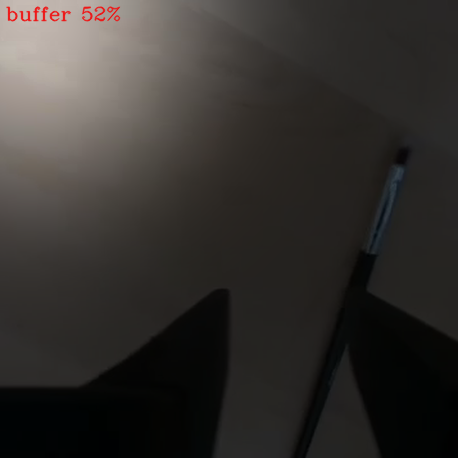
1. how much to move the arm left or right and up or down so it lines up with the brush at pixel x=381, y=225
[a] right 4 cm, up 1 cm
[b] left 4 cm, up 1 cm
[a] right 4 cm, up 1 cm
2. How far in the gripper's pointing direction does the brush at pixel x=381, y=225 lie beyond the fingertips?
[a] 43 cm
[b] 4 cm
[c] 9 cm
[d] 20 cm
[b] 4 cm
